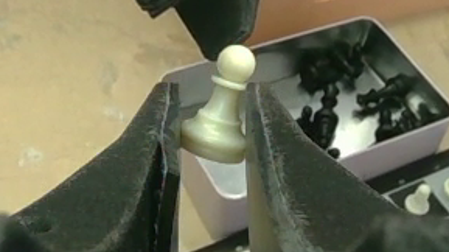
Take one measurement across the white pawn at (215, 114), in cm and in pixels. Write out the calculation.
Actual span ≈ 2.4 cm
Opposite edges: (210, 160), (224, 48)
Span in pixels = √((224 − 210)² + (160 − 48)²) = 113 px
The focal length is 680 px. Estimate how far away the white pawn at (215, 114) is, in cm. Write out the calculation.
Distance from the camera = focal length × actual span ÷ span in pixels = 680 × 2.4 ÷ 113 = 14.4 cm
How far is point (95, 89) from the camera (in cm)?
53.2
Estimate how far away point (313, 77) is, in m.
0.542
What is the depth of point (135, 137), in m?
0.108
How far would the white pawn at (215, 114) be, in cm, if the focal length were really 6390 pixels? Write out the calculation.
Distance from the camera = focal length × actual span ÷ span in pixels = 6390 × 2.4 ÷ 113 = 135.7 cm
